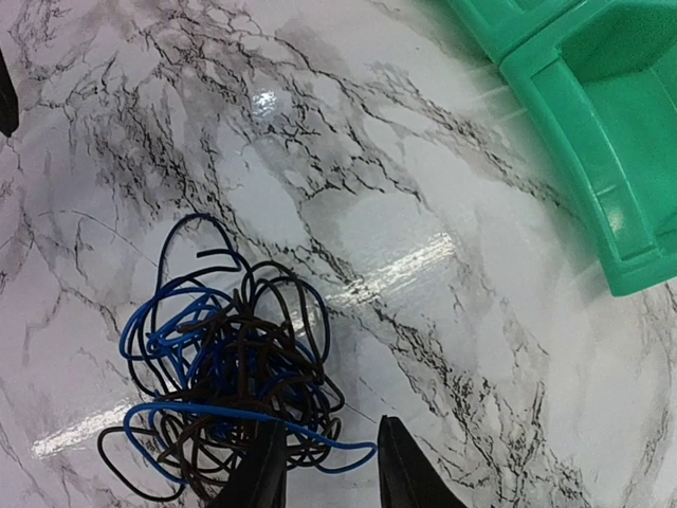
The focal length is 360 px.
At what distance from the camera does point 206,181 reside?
0.544 feet

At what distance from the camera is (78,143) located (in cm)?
17.4

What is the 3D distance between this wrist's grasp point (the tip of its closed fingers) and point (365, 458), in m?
0.062

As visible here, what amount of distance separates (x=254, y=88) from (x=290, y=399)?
0.493 feet

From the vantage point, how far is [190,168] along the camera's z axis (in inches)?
6.59

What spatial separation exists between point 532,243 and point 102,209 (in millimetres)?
217

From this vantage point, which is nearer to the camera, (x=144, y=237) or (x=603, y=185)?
(x=603, y=185)

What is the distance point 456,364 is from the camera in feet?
0.483

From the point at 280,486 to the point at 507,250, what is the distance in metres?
0.136

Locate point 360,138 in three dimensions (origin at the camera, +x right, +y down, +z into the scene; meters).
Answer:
(0.014, -0.054, 0.168)

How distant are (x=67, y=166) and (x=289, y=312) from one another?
156 millimetres

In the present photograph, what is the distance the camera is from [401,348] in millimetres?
149

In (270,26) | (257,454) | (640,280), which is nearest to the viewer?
(257,454)

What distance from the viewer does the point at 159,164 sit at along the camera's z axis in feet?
0.553

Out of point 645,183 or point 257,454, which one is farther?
point 645,183

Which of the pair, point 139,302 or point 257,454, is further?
point 139,302

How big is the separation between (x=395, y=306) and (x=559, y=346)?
0.085m

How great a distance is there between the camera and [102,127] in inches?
6.89

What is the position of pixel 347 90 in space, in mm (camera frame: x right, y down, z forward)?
(9, -82, 174)

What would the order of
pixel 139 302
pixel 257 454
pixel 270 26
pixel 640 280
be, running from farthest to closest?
pixel 270 26
pixel 139 302
pixel 640 280
pixel 257 454

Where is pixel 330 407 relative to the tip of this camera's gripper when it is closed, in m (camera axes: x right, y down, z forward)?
(-0.001, 0.014, 0.051)

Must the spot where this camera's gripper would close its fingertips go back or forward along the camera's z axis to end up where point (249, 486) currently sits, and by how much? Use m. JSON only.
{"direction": "back", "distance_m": 0.032}

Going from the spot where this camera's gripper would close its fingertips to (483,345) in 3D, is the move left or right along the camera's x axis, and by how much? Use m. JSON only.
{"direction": "right", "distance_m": 0.067}

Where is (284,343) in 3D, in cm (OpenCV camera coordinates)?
(-1.7, 3.5, 13.5)

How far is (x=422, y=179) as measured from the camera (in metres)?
0.163

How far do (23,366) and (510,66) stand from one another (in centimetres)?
29.8

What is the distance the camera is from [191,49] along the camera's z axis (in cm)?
18.3
